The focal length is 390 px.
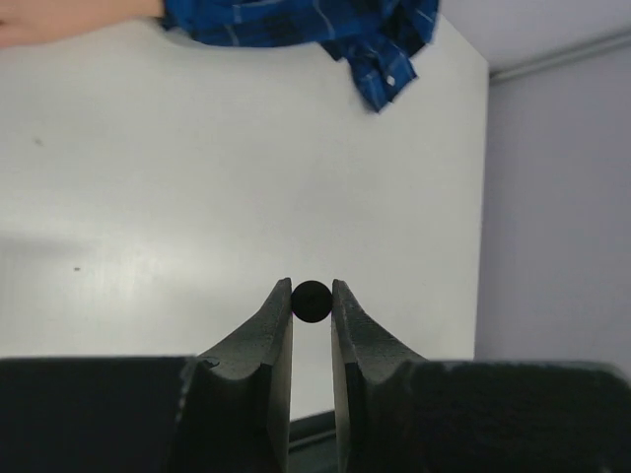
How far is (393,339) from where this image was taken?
0.09 metres

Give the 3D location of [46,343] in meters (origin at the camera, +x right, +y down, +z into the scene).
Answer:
(-0.218, 0.081, 0.308)

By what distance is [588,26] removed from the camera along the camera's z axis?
0.73m

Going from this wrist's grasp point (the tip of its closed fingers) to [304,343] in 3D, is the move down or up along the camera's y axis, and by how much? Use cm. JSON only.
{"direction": "down", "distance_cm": 11.2}

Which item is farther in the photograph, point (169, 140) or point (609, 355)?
point (609, 355)

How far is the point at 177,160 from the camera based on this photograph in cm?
38.2

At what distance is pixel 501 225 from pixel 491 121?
0.25 m

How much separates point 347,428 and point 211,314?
0.37 metres

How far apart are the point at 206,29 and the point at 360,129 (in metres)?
0.27

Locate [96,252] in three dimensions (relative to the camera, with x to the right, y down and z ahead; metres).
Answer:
(-0.191, 0.009, 0.332)

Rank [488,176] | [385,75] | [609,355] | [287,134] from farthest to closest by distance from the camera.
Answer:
[488,176] → [609,355] → [385,75] → [287,134]

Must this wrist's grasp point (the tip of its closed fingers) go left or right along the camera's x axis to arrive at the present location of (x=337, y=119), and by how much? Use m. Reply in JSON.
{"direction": "right", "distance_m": 0.030}

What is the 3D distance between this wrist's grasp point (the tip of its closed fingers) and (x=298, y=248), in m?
0.34

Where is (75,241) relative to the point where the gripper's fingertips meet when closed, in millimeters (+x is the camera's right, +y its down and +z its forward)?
(-201, -18, 172)

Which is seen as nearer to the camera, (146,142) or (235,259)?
(146,142)

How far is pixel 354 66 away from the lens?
1.805 feet

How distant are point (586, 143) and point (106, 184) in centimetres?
85.4

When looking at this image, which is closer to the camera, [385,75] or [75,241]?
[75,241]

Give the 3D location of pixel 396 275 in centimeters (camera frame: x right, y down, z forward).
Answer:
(12.9, 5.3, 63.2)

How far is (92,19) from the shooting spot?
0.30m

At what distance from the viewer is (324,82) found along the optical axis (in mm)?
518

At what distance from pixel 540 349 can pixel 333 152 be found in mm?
609

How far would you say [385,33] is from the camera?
58.4 cm

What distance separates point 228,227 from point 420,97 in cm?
45.0

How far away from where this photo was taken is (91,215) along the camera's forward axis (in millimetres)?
329

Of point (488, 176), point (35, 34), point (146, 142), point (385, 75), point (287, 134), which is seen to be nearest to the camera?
point (35, 34)

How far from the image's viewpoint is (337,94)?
0.54 m
